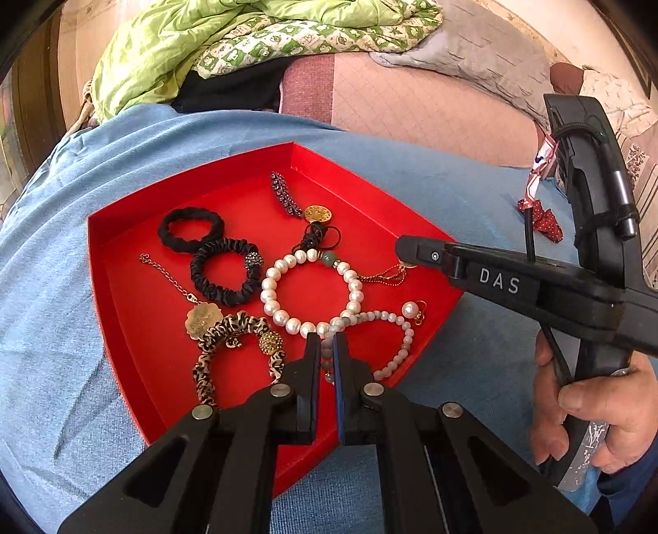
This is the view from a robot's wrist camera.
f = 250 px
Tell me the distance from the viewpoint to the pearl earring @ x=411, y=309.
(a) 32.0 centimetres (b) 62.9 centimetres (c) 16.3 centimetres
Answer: c
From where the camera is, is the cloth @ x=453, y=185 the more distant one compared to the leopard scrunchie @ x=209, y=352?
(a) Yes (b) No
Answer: a
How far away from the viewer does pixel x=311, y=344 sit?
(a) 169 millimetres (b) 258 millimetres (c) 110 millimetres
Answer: c
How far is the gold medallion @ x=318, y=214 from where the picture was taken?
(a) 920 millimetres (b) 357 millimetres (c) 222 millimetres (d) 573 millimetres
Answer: c
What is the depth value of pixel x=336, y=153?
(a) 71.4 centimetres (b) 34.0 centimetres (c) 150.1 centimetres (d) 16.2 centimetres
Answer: b
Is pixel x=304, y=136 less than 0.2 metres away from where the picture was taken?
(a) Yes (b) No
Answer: b
